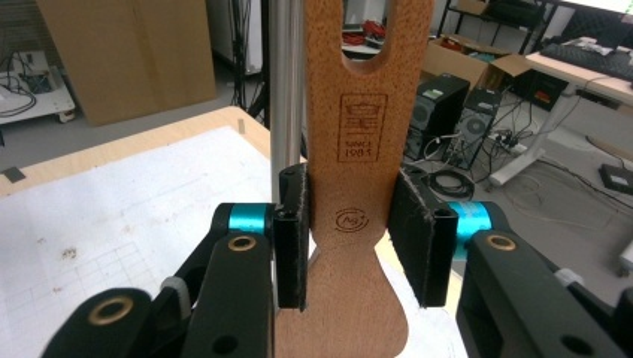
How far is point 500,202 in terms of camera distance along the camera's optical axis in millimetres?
1533

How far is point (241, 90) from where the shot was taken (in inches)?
63.98

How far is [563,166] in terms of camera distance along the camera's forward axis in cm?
179.9

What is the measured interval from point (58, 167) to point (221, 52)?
79.56 inches

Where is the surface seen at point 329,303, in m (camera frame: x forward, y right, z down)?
(0.113, 0.005, 0.044)

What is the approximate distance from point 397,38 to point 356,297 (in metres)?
0.084

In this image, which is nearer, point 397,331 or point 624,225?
point 397,331

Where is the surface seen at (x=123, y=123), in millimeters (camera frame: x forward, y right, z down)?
(1881, -1125, -323)

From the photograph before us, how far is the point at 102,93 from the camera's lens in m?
1.766

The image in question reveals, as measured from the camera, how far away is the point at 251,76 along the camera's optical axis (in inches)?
88.77

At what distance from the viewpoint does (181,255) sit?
448 mm

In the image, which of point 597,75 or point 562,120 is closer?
point 597,75

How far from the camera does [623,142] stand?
1404 millimetres

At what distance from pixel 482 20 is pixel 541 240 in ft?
6.810

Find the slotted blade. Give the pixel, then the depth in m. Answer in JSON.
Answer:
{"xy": [348, 188], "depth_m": 0.092}

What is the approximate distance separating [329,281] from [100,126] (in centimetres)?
215.0

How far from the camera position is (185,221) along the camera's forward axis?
0.495 meters
